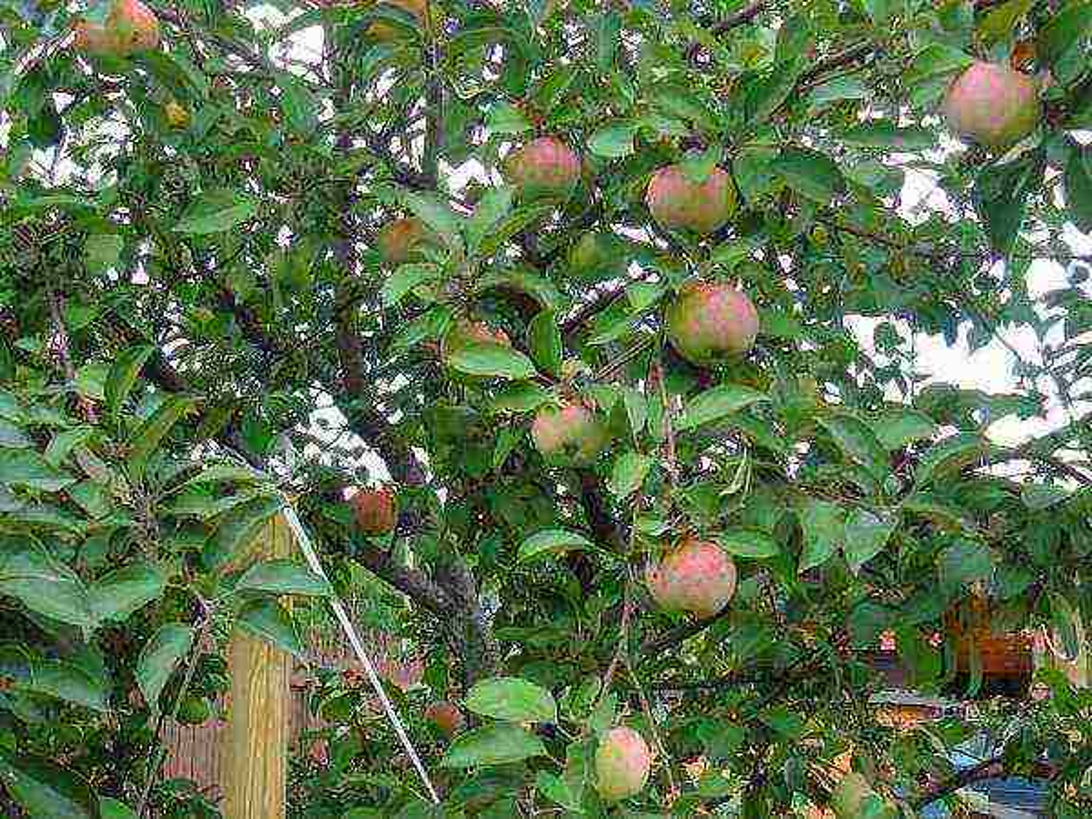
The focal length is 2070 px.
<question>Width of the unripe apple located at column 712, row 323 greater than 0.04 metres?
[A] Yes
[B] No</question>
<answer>[A] Yes</answer>
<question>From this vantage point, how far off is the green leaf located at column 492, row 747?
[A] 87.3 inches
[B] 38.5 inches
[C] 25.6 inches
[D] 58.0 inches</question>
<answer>[D] 58.0 inches</answer>
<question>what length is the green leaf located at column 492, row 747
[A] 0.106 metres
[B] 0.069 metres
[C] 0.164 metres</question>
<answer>[B] 0.069 metres</answer>
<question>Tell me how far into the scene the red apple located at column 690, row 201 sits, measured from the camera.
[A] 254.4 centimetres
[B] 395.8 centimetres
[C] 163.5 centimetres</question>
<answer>[C] 163.5 centimetres</answer>
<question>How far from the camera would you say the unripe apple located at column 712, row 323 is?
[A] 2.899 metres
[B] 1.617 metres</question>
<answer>[B] 1.617 metres</answer>
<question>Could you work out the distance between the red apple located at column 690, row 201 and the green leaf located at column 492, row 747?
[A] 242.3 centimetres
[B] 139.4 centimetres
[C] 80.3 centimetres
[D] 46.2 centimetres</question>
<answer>[D] 46.2 centimetres</answer>
